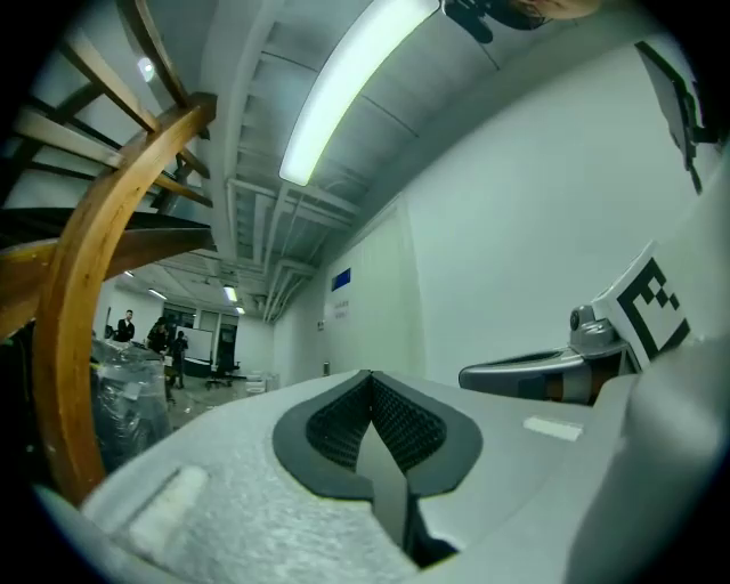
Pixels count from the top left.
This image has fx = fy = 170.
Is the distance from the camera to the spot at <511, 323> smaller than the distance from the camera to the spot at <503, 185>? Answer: Yes.
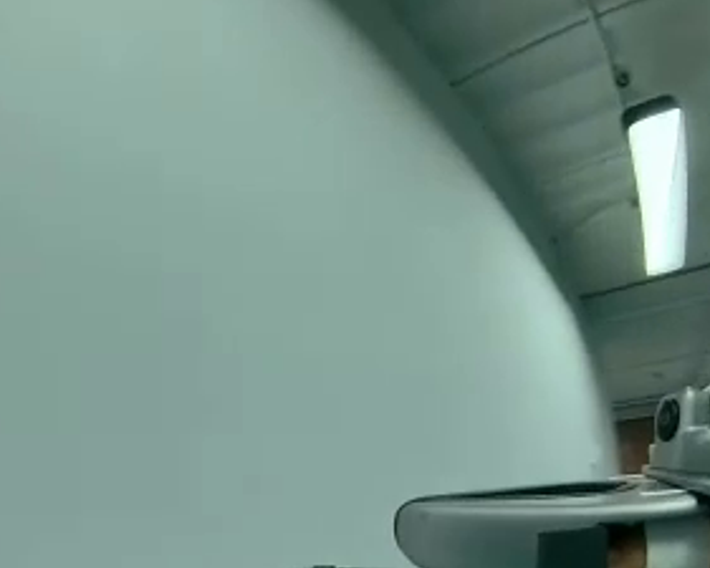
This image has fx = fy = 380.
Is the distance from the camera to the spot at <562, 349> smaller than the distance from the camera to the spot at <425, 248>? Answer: No.
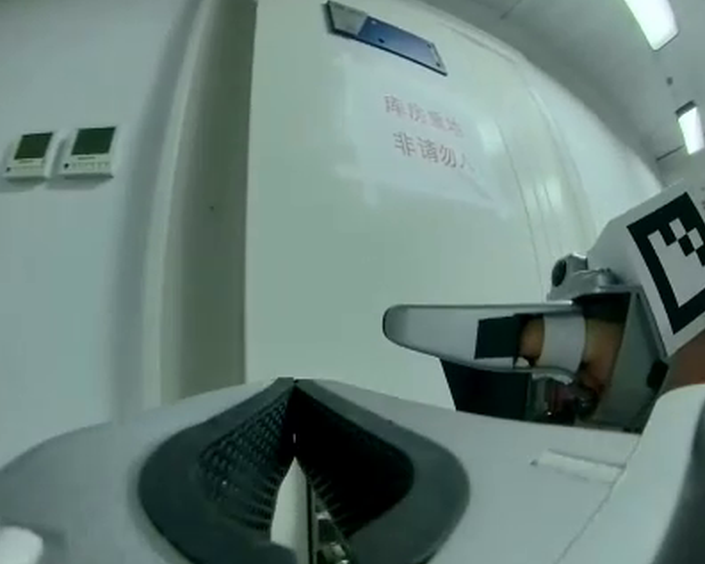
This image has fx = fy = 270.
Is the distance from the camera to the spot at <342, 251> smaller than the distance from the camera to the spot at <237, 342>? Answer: No.
